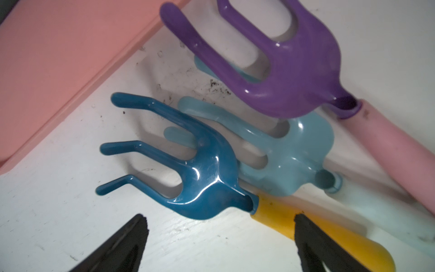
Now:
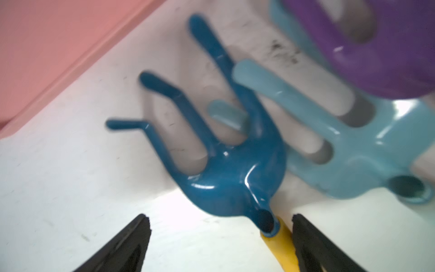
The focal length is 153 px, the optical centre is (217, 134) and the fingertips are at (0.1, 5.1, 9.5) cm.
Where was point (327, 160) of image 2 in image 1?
[265, 165]
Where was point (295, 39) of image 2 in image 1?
[219, 80]
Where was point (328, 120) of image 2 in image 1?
[259, 134]
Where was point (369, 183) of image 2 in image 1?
[298, 180]
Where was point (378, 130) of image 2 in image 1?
[294, 138]
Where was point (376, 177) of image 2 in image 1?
[302, 175]
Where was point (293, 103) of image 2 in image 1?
[231, 124]
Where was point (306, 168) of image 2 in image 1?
[250, 174]
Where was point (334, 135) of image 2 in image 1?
[265, 145]
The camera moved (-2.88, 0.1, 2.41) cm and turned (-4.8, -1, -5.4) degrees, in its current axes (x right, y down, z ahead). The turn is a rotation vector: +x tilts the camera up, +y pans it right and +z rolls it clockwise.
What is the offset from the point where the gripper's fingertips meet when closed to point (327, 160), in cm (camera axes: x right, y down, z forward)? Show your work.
Same point in image 1: (265, 165)
Lens distortion: small
Without the rotation = (265, 165) rotated by (4.8, 1, 5.4) degrees = (265, 156)
Disparity in x = 265 - 327 = -62 px
Pixels from centre = 265 - 217 = 48 px
Depth = (focal length · move right - pixels from centre · move ahead) / disparity = (153 · (-2.88) - 48 · 2.41) / (-62) = (-440.64 - 115.68) / (-62) = -556.32 / (-62) = 9.0 cm
Right of the camera = (x - centre x) · depth / focal length = (327 - 217) · 9.0 / 153 = 6.5 cm
Down from the camera = (y - centre y) · depth / focal length = (160 - 134) · 9.0 / 153 = 1.5 cm
From the fingertips = (right, down, depth) - fingertips = (6.5, 1.5, 9.0) - (0.1, 5.1, 9.5) = (6.4, -3.6, -0.5) cm
Would closing now pinch that exact spot? no
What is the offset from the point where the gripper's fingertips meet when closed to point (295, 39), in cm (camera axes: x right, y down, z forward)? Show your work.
Same point in image 1: (219, 80)
Lens distortion: small
Without the rotation = (219, 80) rotated by (4.8, 1, 5.4) degrees = (228, 66)
Disparity in x = 228 - 295 = -67 px
Pixels from centre = 228 - 217 = 11 px
Depth = (focal length · move right - pixels from centre · move ahead) / disparity = (153 · (-2.88) - 11 · 2.41) / (-67) = (-440.64 - 26.51) / (-67) = -467.15 / (-67) = 7.0 cm
Right of the camera ≈ 3.5 cm
Down from the camera ≈ -4.1 cm
From the fingertips = (right, down, depth) - fingertips = (3.5, -4.1, 7.0) - (0.1, 5.1, 9.5) = (3.4, -9.2, -2.5) cm
Would closing now pinch that exact spot? no
